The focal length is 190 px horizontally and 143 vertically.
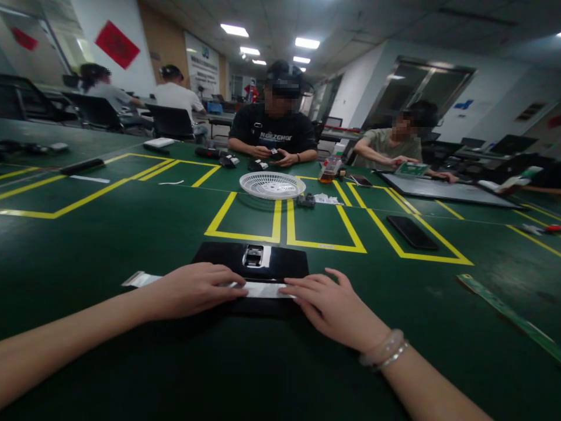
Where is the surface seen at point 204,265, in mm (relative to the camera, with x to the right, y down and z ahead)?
(-121, 117, 295)

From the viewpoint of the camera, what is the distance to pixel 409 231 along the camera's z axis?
1.830 ft

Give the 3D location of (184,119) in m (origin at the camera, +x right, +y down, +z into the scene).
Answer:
(-1.037, -1.292, 1.995)

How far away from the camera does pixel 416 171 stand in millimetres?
1022

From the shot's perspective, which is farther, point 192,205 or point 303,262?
point 192,205

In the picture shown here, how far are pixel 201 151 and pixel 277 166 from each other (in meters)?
0.37

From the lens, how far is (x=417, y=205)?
0.76 meters

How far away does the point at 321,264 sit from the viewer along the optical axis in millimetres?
391

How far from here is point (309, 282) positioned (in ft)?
1.01

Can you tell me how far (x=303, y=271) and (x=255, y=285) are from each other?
9.9 cm

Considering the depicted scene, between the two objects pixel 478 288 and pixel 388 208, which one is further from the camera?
pixel 388 208

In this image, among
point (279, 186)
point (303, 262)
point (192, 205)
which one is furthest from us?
point (279, 186)

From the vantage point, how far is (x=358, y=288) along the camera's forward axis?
1.178 feet

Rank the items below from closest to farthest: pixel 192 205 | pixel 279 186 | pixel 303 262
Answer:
1. pixel 303 262
2. pixel 192 205
3. pixel 279 186

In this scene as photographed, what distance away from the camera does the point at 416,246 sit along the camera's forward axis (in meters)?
0.50

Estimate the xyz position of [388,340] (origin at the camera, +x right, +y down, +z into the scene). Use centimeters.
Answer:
(12.8, 20.6, 22.5)

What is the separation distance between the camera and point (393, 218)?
616 mm

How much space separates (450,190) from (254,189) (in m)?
0.97

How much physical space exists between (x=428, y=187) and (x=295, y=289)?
3.281 ft

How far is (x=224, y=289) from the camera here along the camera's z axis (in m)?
0.26

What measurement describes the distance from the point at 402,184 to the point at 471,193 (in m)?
0.35

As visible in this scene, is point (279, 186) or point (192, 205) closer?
point (192, 205)

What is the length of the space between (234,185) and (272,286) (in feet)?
1.58
